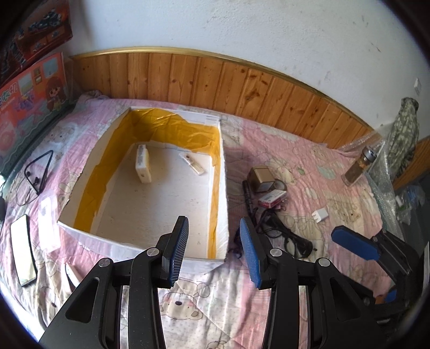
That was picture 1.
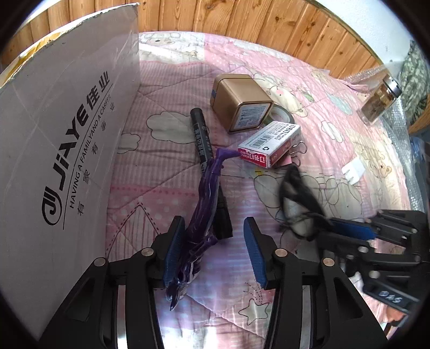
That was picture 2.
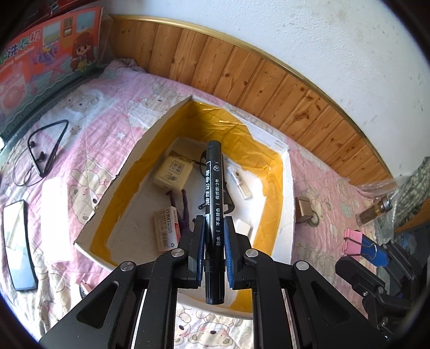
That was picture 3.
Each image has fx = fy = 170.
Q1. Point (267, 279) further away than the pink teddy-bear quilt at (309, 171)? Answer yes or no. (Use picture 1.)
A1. No.

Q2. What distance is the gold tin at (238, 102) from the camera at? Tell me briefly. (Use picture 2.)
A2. The gold tin at (238, 102) sits about 14.6 centimeters away.

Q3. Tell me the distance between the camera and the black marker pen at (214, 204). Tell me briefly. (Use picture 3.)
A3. Close to 11.8 centimeters.

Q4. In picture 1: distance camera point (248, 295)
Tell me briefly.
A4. Looks like 21.2 centimeters.

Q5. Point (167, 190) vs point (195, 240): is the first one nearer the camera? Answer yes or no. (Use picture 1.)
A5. No.

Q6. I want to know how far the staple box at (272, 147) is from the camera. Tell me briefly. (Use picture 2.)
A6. 14.2 centimeters.

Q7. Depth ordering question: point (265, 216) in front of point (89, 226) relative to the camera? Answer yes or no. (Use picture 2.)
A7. No.

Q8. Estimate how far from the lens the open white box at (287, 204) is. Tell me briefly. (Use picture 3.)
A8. It's about 22.3 centimeters away.

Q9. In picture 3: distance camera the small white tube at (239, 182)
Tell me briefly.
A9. The small white tube at (239, 182) sits about 34.5 centimeters away.

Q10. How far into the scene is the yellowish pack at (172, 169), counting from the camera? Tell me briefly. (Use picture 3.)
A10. It's roughly 28.6 centimeters from the lens.

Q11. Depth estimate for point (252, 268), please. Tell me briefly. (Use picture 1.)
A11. Approximately 7.3 centimeters.

